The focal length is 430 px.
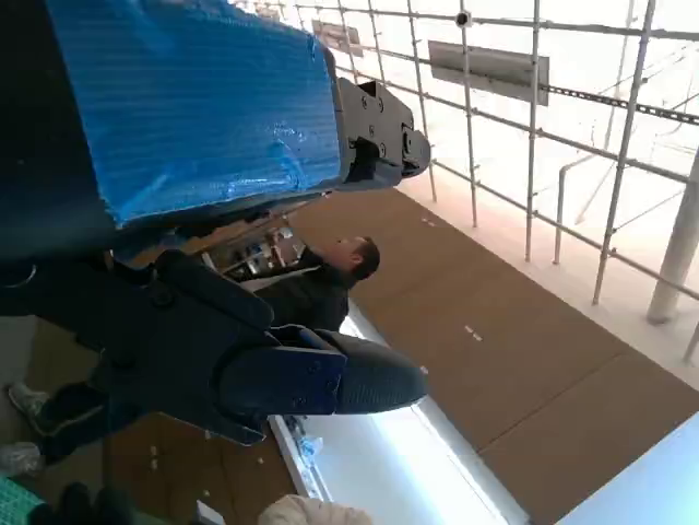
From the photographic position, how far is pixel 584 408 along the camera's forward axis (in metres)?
1.701

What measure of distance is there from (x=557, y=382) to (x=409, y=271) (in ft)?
3.506

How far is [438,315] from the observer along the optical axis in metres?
2.302

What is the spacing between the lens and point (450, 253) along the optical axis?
265.7 cm

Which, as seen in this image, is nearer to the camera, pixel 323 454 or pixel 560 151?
pixel 323 454

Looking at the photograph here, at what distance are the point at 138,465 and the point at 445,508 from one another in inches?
58.24

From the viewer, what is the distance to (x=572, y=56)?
2.622m

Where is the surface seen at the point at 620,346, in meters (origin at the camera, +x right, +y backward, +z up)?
(1.200, -1.867, -0.355)

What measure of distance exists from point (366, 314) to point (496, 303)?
0.713 metres

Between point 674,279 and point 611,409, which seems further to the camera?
point 674,279

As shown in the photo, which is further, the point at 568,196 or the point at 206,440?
the point at 568,196

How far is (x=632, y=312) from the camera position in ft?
8.490

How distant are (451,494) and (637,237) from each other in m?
2.095

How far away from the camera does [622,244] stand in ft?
9.216

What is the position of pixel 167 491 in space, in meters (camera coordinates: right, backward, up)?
(-0.825, -1.942, -1.034)

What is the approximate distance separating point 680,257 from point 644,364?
875 mm

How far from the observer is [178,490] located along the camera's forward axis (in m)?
1.935

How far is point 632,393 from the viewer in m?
1.698

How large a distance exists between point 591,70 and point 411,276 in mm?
1656

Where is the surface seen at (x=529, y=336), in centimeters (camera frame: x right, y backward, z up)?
(86.4, -203.7, -33.8)

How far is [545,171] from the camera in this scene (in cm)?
311.4
